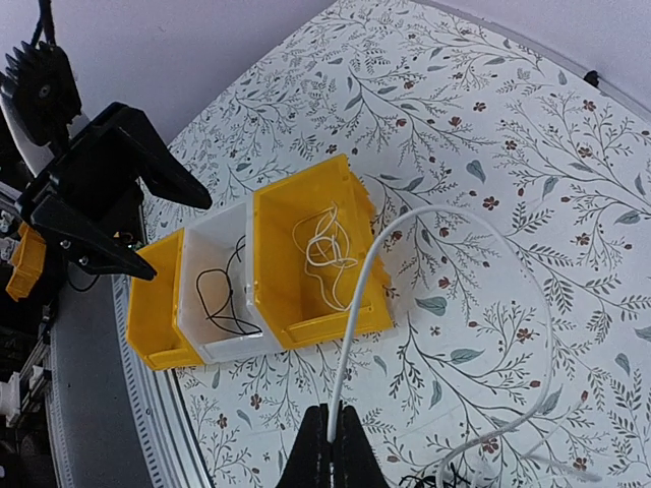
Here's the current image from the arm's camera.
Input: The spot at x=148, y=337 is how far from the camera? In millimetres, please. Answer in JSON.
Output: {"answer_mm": 448}
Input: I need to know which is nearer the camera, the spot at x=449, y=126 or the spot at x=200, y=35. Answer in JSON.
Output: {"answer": "spot at x=449, y=126"}
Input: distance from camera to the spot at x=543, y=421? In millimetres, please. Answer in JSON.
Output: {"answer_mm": 237}
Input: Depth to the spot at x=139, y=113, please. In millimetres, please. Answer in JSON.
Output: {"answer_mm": 186}
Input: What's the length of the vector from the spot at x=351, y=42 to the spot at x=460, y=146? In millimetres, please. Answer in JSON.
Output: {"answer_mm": 339}
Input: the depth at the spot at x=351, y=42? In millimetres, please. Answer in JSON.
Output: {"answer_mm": 573}
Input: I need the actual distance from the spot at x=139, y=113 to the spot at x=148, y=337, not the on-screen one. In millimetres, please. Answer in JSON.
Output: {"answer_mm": 371}
